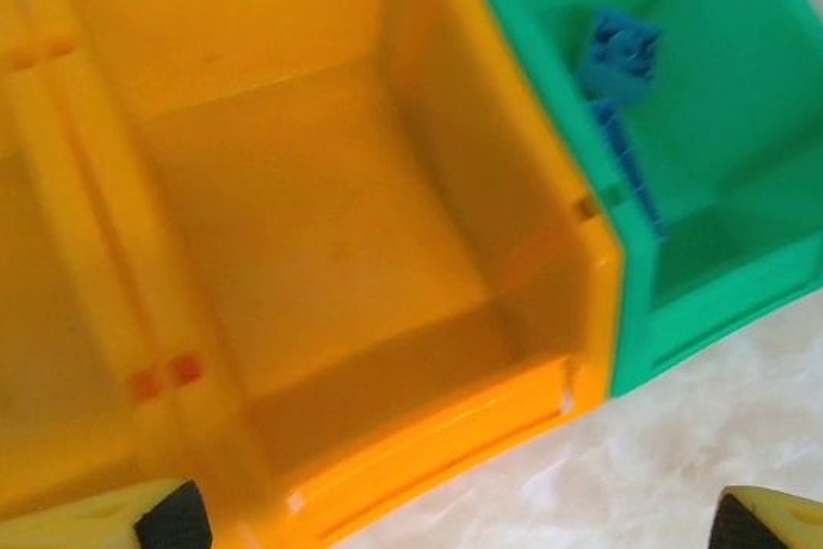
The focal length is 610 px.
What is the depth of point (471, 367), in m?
0.231
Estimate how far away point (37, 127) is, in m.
0.145
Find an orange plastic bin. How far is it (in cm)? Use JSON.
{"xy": [367, 251], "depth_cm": 23.4}
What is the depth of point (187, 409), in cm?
13.5
